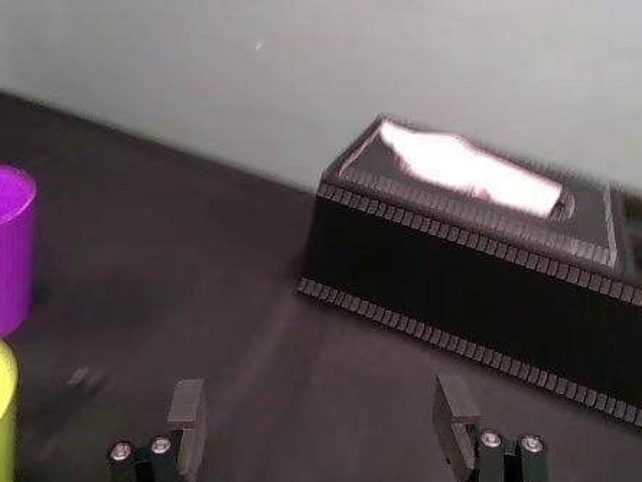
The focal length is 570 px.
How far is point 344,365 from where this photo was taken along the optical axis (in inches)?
13.66

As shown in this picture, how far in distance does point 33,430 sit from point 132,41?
26.82 inches

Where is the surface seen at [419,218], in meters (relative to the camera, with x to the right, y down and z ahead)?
(0.056, -0.013, 0.331)

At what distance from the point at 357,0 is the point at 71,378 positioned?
554mm

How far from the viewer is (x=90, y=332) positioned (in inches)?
12.97

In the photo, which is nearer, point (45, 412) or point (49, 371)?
point (45, 412)

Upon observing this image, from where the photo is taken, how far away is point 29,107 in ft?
1.85

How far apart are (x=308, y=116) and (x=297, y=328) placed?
1.514ft

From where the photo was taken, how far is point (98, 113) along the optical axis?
0.90 meters

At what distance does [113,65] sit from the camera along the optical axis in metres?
0.84

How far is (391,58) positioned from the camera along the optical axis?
694mm

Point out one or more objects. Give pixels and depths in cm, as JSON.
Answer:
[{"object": "tissue box", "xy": [509, 276], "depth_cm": 32.7}]

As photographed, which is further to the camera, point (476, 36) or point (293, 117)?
point (293, 117)

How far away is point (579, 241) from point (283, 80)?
522 millimetres

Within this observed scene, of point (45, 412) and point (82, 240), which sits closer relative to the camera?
point (45, 412)

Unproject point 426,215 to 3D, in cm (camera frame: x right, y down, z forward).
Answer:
(6.0, -1.5, 32.8)

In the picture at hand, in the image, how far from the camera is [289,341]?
356 millimetres

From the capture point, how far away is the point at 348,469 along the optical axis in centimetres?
28.9
